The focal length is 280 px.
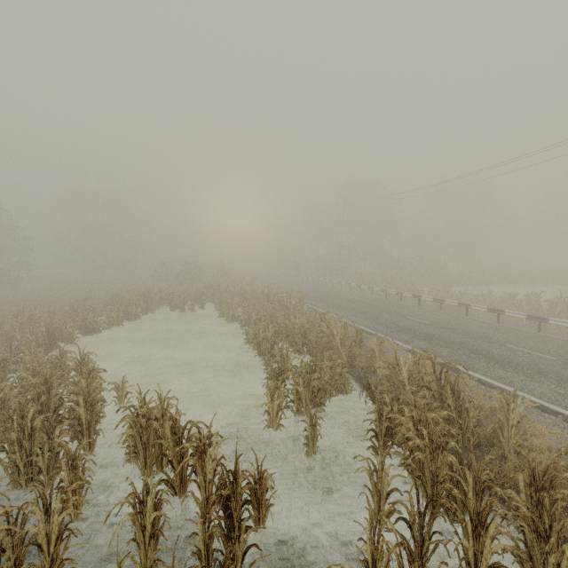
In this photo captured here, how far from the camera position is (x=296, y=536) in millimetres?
4977

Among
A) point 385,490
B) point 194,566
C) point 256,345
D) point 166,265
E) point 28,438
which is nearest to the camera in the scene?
point 194,566

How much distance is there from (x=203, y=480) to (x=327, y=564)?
239 cm

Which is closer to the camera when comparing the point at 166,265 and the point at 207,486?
the point at 207,486

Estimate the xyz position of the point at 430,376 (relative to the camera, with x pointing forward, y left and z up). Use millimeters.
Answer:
(7172, -3709, -2342)

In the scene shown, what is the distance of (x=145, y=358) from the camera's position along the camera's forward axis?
14836mm

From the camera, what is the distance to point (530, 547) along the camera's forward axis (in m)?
4.10

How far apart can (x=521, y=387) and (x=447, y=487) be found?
6044 millimetres

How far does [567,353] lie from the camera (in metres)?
11.1

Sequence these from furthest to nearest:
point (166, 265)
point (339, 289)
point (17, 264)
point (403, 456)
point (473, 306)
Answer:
point (166, 265) > point (17, 264) > point (339, 289) > point (473, 306) > point (403, 456)

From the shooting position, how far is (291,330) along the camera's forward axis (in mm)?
15109

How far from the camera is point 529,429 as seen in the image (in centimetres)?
675

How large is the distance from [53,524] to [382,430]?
20.0 ft

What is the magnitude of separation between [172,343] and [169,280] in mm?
33144

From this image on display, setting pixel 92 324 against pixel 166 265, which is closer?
pixel 92 324

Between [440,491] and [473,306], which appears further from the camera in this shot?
[473,306]

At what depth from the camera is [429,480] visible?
16.9ft

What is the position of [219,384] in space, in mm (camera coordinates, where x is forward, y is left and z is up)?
(11688, 2648, -4145)

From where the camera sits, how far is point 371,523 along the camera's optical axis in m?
3.88

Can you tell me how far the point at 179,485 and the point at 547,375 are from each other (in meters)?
11.4
